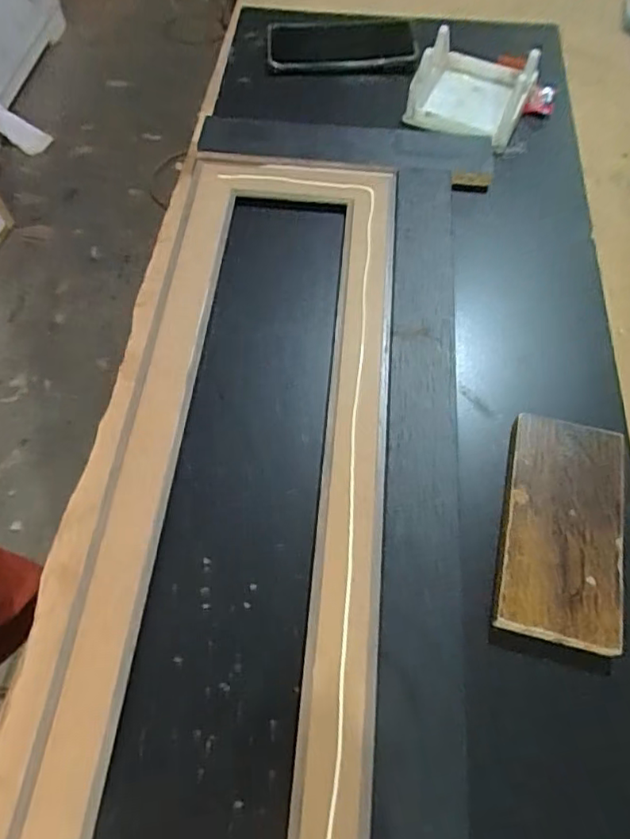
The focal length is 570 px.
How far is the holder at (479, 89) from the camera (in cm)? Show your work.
Edge pixels: (416, 68), (526, 102)
Actual size ≈ 11.7 cm
Size in pixels = √((526 - 416)² + (102 - 68)²) = 115 px
Depth = focal length · actual size / size in pixels = 570 · 11.7 / 115 = 58.0 cm
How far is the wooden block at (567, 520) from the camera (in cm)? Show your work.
Edge pixels: (578, 423), (556, 644)
Actual size ≈ 15.2 cm
Size in pixels = √((578 - 556)² + (644 - 423)²) = 222 px
Depth = focal length · actual size / size in pixels = 570 · 15.2 / 222 = 39.0 cm
